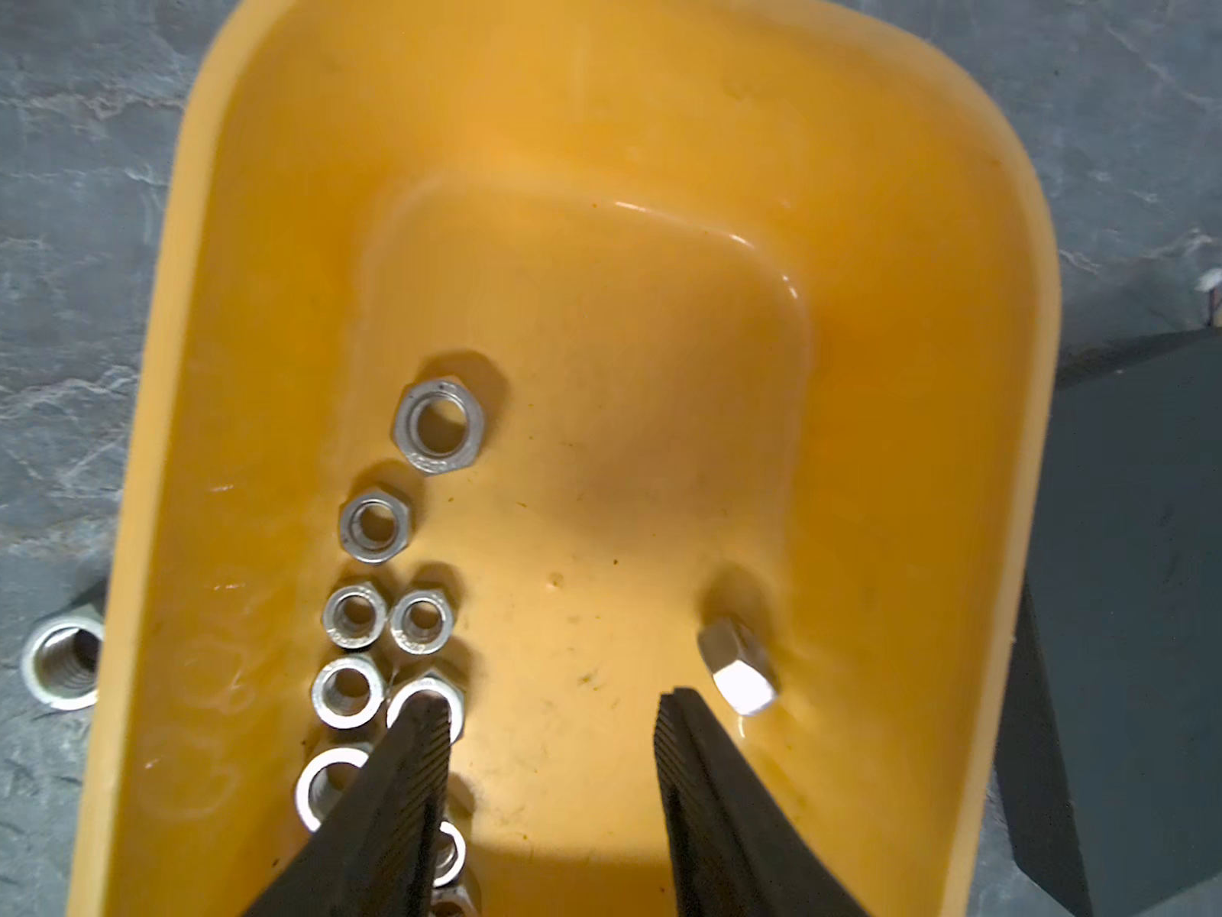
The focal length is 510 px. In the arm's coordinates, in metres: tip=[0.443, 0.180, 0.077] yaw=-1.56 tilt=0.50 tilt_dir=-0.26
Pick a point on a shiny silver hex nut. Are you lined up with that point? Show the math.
Shiny silver hex nut: at (735, 657)
Going straight down, the gripper lands at: (527, 633)
Error right in the image ≈ 0.058 m
Error up in the image ≈ -0.003 m
Image right, in the arm's axes = (cos(yaw), sin(yaw)) = (cos(-1.56), sin(-1.56)) = (0.011, -1.000)
Image up, in the arm's axes = (-sin(yaw), cos(yaw)) = (1.000, 0.011)
Move = error right × image right + error up × image up = 0.058 × (0.011, -1.000) + (-0.003) × (1.000, 0.011) = (-0.002, -0.058) m
Target = tip + move = (0.443, 0.180) + (-0.002, -0.058) = (0.441, 0.122) m
Length of the move = √((-0.002)² + (-0.058)²) = 0.058 m
Lined up (within 0.02 m)? 0.058 ≥ 0.02, so no
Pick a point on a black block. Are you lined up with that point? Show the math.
Black block: at (1147, 743)
Going straight down, the gripper lands at: (527, 633)
Error right in the image ≈ 0.196 m
Error up in the image ≈ -0.032 m
Image right, in the arm's axes = (cos(yaw), sin(yaw)) = (cos(-1.56), sin(-1.56)) = (0.011, -1.000)
Image up, in the arm's axes = (-sin(yaw), cos(yaw)) = (1.000, 0.011)
Move = error right × image right + error up × image up = 0.196 × (0.011, -1.000) + (-0.032) × (1.000, 0.011) = (-0.030, -0.196) m
Target = tip + move = (0.443, 0.180) + (-0.030, -0.196) = (0.413, -0.016) m
Length of the move = √((-0.030)² + (-0.196)²) = 0.198 m
Lined up (within 0.02 m)? 0.198 ≥ 0.02, so no
